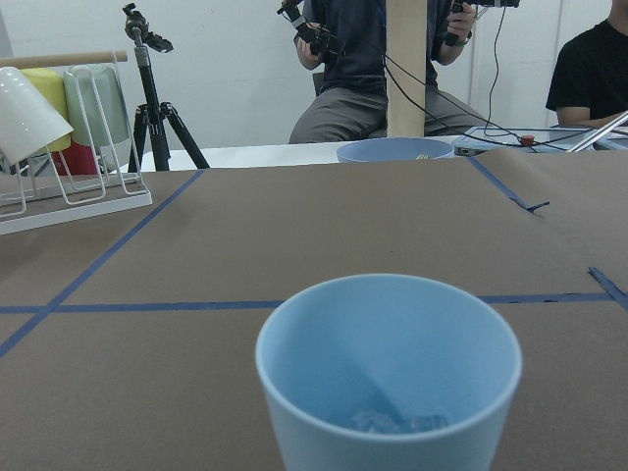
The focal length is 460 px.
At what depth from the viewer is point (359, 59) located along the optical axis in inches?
61.27

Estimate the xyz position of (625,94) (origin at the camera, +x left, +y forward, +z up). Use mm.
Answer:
(-1012, 1476, 467)

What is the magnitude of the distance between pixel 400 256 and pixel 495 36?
236.6cm

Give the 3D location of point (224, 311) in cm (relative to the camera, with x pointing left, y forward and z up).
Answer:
(6.4, 32.3, -5.2)

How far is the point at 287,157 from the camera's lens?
3.922ft

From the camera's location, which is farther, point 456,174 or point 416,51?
point 416,51

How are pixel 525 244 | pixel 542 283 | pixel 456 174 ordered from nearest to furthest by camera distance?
pixel 542 283, pixel 525 244, pixel 456 174

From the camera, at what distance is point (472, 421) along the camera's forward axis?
12.0cm

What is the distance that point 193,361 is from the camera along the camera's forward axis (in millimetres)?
274

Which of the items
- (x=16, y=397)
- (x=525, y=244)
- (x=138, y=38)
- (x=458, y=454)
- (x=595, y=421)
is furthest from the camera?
(x=138, y=38)

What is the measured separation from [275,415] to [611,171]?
1.934 feet

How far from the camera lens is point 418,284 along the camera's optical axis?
0.565 feet

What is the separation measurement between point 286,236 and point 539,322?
0.770ft

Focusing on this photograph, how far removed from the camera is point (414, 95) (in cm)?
119.5

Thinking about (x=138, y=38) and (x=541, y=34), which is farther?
(x=541, y=34)

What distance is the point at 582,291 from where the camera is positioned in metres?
0.318

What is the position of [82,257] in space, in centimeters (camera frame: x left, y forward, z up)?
(21.5, 42.4, -1.8)

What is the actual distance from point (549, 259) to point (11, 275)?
0.454 m

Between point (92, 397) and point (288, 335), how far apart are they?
0.485 ft

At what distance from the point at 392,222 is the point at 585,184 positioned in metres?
0.248

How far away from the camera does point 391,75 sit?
1186 mm

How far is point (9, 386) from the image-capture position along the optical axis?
263 millimetres

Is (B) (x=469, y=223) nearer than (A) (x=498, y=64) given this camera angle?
Yes
